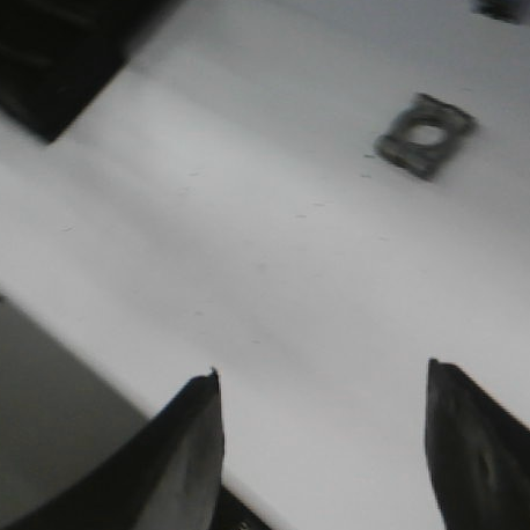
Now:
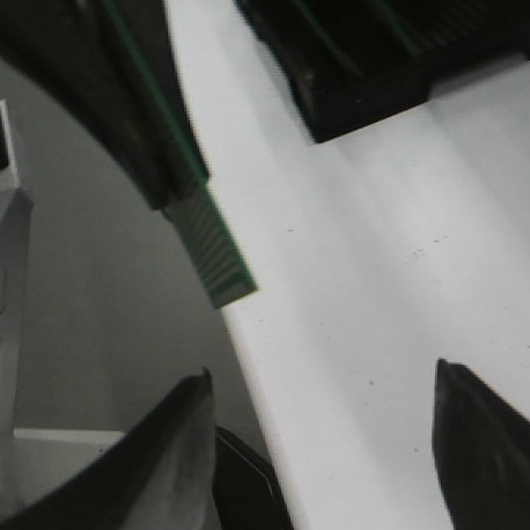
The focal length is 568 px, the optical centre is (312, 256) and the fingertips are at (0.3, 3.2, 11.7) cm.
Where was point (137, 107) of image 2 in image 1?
out of view
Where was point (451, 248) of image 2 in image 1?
[209, 174]
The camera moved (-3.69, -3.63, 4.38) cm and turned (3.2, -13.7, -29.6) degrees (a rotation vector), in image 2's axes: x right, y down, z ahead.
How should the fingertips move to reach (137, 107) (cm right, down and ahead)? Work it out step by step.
Match in image 1: out of view, so can't triangulate
Depth ≈ 14.8 cm
Right of the camera = (x − centre x) × depth ÷ focal length = (137 − 312) × 14.8 ÷ 568 = -4.6 cm
Down from the camera = (y − centre y) × depth ÷ focal length = (107 − 256) × 14.8 ÷ 568 = -3.9 cm
Offset = (right, down, depth) − fingertips = (-4.6, -3.9, 14.8) − (0.3, 3.2, 11.7) = (-4.9, -7.1, 3.1) cm
Between the fingers? no
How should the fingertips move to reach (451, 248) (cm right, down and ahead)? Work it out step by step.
Match in image 1: (209, 174)
Lens distortion: small
With the camera's turn undone = (209, 174) rotated by (-3.2, 13.7, 29.6) degrees = (385, 200)
Parallax in x = 385 − 451 = -66 px
Pixels from centre = 385 − 312 = 73 px
Depth = (focal length × move right − pixels from centre × move ahead) ÷ parallax = (568 × (-3.69) − 73 × 4.38) ÷ (-66) = (-2095.92 − 319.74) ÷ (-66) = -2415.66 ÷ (-66) = 36.6 cm
Right of the camera = (x − centre x) × depth ÷ focal length = (451 − 312) × 36.6 ÷ 568 = 9.0 cm
Down from the camera = (y − centre y) × depth ÷ focal length = (248 − 256) × 36.6 ÷ 568 = -0.5 cm
Offset = (right, down, depth) − fingertips = (9.0, -0.5, 36.6) − (0.3, 3.2, 11.7) = (8.7, -3.7, 24.9) cm
Between the fingers? no
